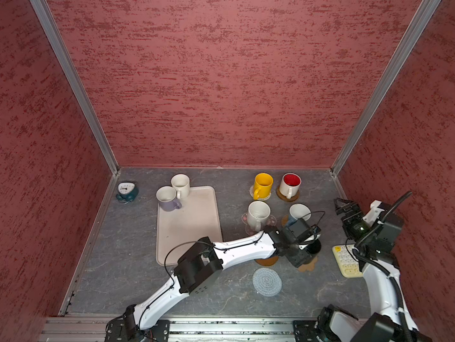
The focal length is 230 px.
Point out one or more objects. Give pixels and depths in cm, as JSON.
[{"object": "grey woven round coaster", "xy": [266, 282], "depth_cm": 86.2}, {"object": "dark brown round coaster", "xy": [278, 193], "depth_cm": 112.5}, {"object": "yellow mug", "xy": [263, 182], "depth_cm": 109.0}, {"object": "white mug red inside", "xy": [291, 182], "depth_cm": 109.1}]
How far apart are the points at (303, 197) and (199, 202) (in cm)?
51.1
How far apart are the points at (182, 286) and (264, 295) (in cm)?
39.7
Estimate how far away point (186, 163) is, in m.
1.265
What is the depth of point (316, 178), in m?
1.208
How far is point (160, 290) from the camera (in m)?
0.617
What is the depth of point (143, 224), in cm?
102.9
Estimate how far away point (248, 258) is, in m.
0.610
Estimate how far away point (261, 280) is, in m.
0.866
